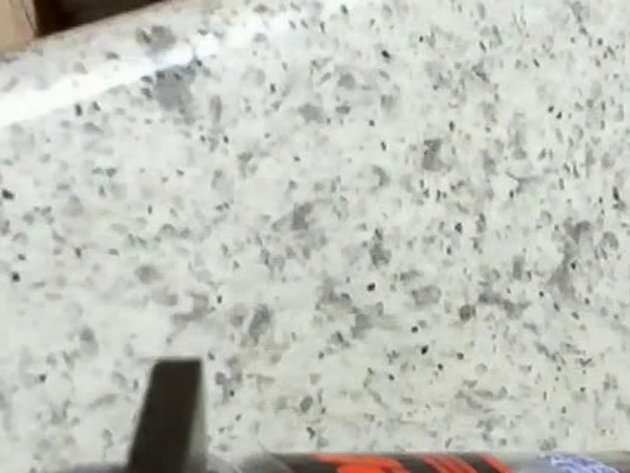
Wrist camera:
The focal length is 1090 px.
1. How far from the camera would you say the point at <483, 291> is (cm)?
33.6 centimeters.
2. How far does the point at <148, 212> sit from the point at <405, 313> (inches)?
3.4 inches.
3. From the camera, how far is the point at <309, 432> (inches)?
12.1 inches.
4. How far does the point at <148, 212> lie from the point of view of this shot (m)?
0.280 meters.
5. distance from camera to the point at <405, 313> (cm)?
32.2 centimeters.
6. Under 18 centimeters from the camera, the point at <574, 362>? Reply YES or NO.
NO.
